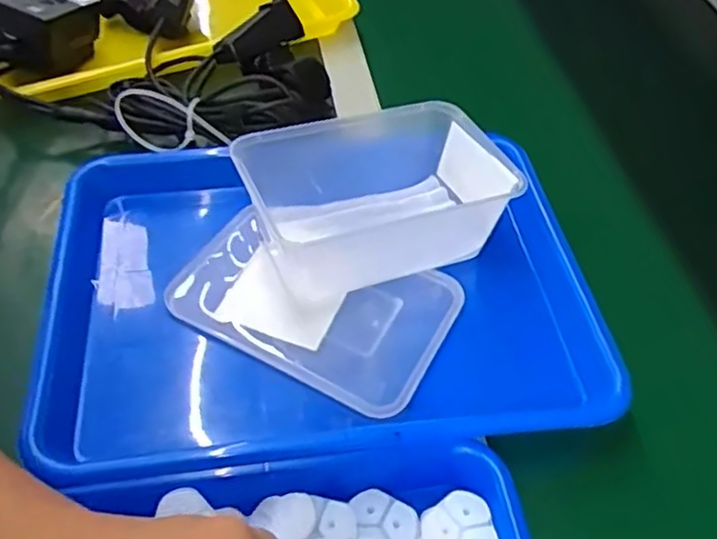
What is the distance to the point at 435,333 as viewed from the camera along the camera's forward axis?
16.69 inches

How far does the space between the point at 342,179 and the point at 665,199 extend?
4.683ft

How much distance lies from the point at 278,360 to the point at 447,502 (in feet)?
0.425

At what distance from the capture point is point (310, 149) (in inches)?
18.57

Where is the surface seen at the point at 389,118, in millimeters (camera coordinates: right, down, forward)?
(22, -106, 483)

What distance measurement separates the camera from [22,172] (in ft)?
1.745

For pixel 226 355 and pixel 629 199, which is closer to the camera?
pixel 226 355

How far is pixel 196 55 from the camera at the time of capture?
0.584 meters

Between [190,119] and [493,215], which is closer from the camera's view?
[493,215]

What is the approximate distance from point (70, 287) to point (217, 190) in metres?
0.125

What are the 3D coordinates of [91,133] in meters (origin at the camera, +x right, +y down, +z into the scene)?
(-0.208, -0.106, 0.535)

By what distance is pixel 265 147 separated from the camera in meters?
0.455

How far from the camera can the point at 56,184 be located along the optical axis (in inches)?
20.14

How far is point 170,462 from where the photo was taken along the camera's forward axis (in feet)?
1.125

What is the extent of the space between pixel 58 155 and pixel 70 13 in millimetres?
124

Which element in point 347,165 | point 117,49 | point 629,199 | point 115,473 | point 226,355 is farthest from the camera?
point 629,199

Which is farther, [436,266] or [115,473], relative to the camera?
[436,266]

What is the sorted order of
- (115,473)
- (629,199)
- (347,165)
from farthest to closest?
(629,199) > (347,165) > (115,473)

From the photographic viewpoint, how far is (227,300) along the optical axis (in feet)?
1.452

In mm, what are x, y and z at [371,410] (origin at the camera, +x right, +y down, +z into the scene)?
(7, 81, 392)

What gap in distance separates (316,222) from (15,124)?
10.25 inches

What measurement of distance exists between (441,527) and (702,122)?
148.6 cm

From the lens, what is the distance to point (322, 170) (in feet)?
1.586
